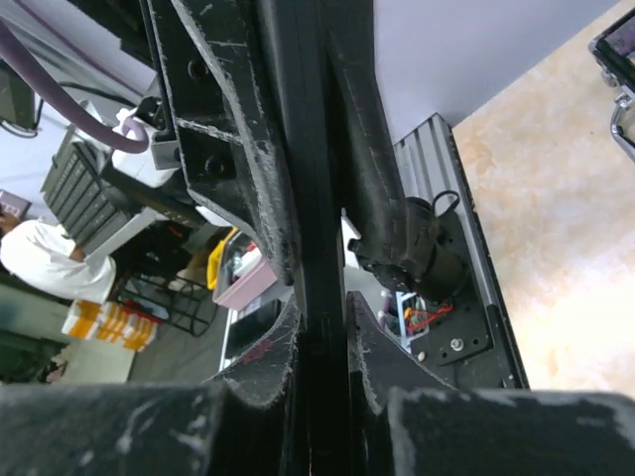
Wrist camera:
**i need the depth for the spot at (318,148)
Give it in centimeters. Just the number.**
8.9

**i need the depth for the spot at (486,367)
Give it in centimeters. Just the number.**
42.7

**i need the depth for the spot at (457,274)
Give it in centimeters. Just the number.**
48.3

